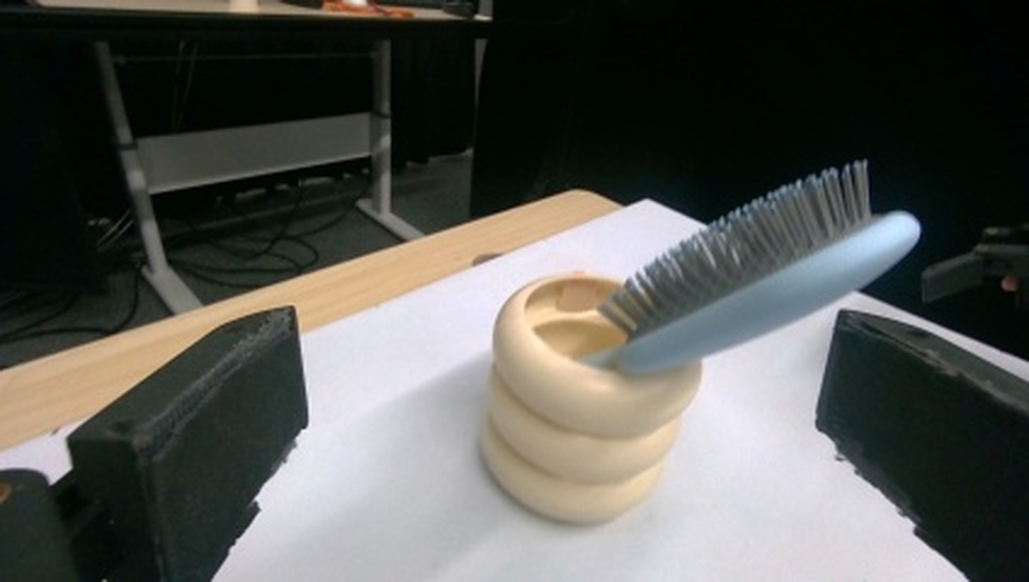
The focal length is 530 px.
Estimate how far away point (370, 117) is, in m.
1.697
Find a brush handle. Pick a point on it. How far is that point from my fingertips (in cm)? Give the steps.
Where the fingertips would meet: at (562, 320), depth ≈ 11.2 cm
Brush handle: at (802, 287), depth ≈ 15.6 cm
Forward = object depth - fingertip depth = 15.6 - 11.2 = 4.4 cm
Right of the fingertips ≈ 7.6 cm
Down from the fingertips ≈ -0.7 cm
Straight-line distance = √(forward² + right² + down²) = √(4.4² + 7.6² + (-0.7)²) = 8.8 cm
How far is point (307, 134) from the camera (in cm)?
159.0
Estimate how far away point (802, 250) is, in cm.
16.2
